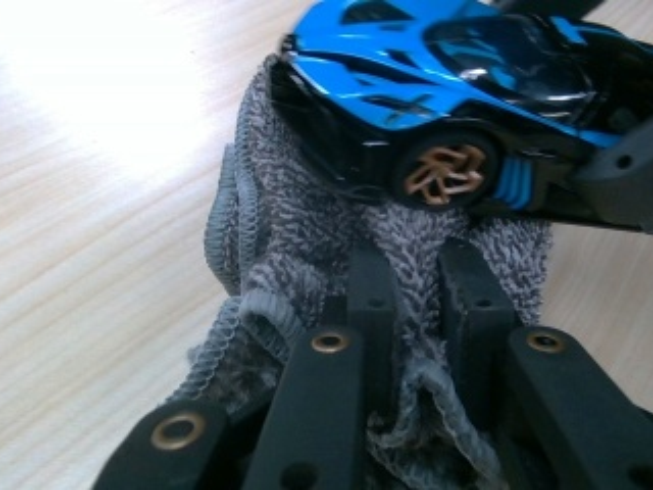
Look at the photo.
What distance is the soft grey cloth at <280, 233> from the camera at? Use a full sentence.
From where the picture was taken, the soft grey cloth at <280, 233> is about 9.6 cm away.
How far back from the lens is pixel <47, 366>? Use a full sentence.
From where the picture was taken, pixel <47, 366> is about 15.5 cm away.
Need depth of pixel <570, 217> from the camera. Use a full sentence.
The estimated depth of pixel <570, 217> from the camera is 10.2 cm.
Please identify which of pixel <84, 25> and pixel <403, 62> is nearest the camera. Use a full sentence.
Between pixel <84, 25> and pixel <403, 62>, the one closer to the camera is pixel <403, 62>.
Tell me the distance from the viewpoint to pixel <213, 94>. Use a full sentence.
Looking through the camera, pixel <213, 94> is about 23.7 cm away.
Distance, pixel <441, 201> to the soft grey cloth at <280, 233>? Use a full sentence.
Pixel <441, 201> and the soft grey cloth at <280, 233> are 3.6 cm apart.
How far from the camera would you say pixel <390, 225> is? Use a full sentence.
In camera coordinates, pixel <390, 225> has a depth of 9.0 cm.
